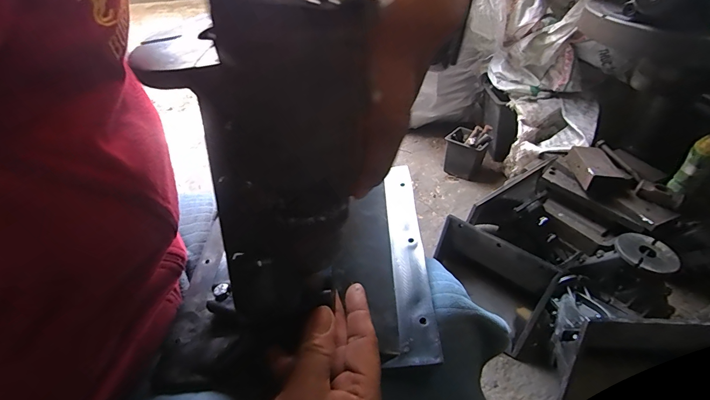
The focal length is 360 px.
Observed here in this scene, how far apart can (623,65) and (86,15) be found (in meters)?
1.420

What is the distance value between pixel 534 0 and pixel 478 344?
112.7 centimetres

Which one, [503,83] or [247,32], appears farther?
[503,83]

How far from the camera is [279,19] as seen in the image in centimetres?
11.0

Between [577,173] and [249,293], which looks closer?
[249,293]

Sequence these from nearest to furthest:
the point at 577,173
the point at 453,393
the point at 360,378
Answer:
the point at 360,378 → the point at 453,393 → the point at 577,173

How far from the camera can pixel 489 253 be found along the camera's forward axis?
77.7 centimetres

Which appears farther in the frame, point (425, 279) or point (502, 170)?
point (502, 170)

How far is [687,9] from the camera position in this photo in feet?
2.169

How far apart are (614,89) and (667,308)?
69.6 centimetres

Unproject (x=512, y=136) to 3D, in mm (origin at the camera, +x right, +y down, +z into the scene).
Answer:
(545, -220, 1255)

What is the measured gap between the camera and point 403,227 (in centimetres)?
37.1

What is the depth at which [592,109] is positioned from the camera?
1171 millimetres

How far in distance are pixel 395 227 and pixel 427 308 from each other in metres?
0.099

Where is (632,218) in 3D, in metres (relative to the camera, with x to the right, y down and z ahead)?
(0.716, 0.048, 0.932)

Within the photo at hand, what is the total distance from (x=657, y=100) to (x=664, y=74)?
1.217ft

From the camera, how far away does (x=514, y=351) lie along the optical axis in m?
0.784

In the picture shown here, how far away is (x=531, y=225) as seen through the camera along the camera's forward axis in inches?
34.64

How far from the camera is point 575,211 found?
41.30 inches

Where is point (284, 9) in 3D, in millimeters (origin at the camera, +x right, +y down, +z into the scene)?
(-21, -57, 108)

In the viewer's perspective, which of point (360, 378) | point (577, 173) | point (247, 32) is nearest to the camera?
point (247, 32)

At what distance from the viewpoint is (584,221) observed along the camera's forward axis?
102.9cm

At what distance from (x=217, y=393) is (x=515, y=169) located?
1.195 m
